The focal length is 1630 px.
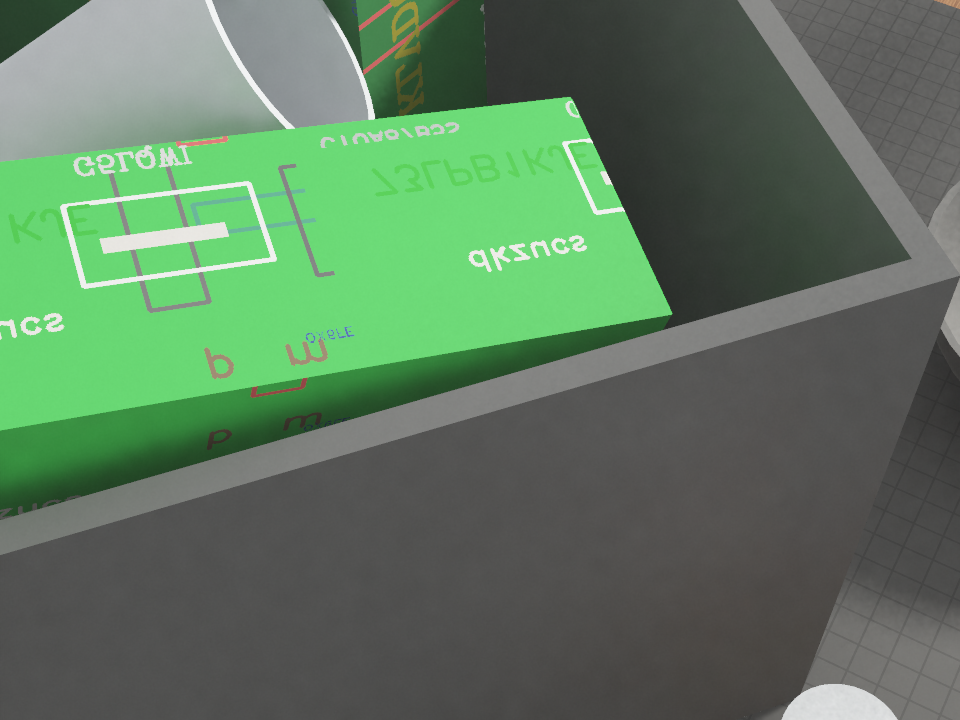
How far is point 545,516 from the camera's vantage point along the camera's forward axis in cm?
38.5

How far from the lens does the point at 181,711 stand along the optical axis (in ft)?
1.303

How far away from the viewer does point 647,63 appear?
493 mm

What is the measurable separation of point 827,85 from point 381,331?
0.134 meters

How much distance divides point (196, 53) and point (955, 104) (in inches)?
17.17

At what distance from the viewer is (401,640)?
40.8 centimetres

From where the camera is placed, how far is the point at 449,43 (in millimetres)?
473

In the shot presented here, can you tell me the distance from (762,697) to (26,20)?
0.330 metres

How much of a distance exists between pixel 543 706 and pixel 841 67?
36.8cm

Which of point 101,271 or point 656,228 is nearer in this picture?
point 101,271

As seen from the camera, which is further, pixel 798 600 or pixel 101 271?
pixel 798 600

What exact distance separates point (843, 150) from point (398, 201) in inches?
4.24

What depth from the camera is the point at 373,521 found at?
0.359 metres

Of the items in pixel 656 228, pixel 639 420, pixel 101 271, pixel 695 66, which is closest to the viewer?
pixel 101 271

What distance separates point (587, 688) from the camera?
47.3 cm

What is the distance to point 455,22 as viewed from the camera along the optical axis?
0.470m

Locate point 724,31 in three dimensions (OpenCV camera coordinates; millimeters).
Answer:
(65, -87, 432)

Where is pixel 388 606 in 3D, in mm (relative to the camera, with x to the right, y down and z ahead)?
(-22, 59, 392)

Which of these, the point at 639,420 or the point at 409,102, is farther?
the point at 409,102

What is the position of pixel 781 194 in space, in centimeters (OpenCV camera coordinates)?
(7.9, -4.3, 42.6)

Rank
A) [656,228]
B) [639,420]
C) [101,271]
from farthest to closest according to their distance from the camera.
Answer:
1. [656,228]
2. [639,420]
3. [101,271]

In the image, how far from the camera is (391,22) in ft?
1.457

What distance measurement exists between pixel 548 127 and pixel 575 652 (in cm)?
15.0
